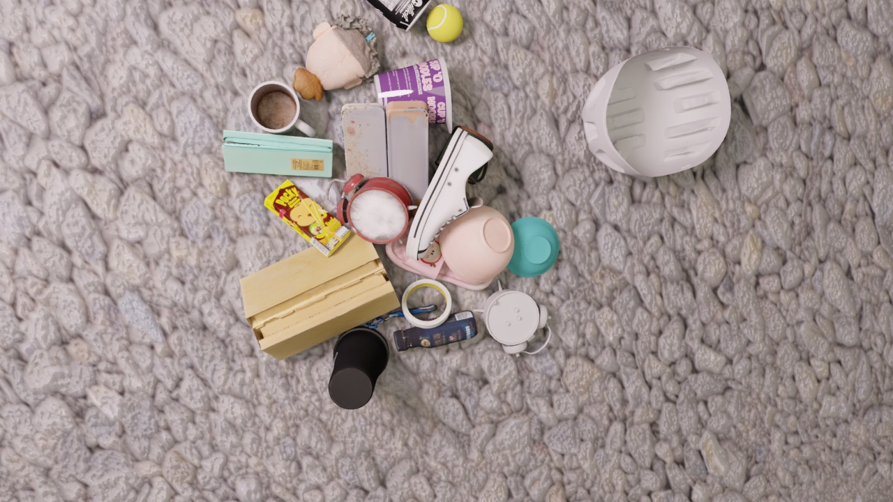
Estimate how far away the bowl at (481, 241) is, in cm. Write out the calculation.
Endpoints: (482, 205), (482, 287)
Real size ~ 15.1 cm
Apparent size = 287 - 205 = 82 px
Focal length ~ 640 px
Depth = focal length * real size / apparent size = 640 * 15.1 / 82 = 117.9 cm
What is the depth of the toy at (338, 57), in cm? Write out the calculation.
Endpoints: (343, 14), (344, 89)
Real size ~ 13.1 cm
Apparent size = sqrt((344 - 343)**2 + (89 - 14)**2) = 75 px
Depth = focal length * real size / apparent size = 640 * 13.1 / 75 = 111.8 cm
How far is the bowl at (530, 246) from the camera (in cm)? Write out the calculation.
Endpoints: (533, 216), (533, 277)
Real size ~ 11.9 cm
Apparent size = 277 - 216 = 61 px
Depth = focal length * real size / apparent size = 640 * 11.9 / 61 = 124.9 cm
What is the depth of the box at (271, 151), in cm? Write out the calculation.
Endpoints: (222, 150), (332, 157)
Real size ~ 19.3 cm
Apparent size = sqrt((332 - 222)**2 + (157 - 150)**2) = 110 px
Depth = focal length * real size / apparent size = 640 * 19.3 / 110 = 112.3 cm
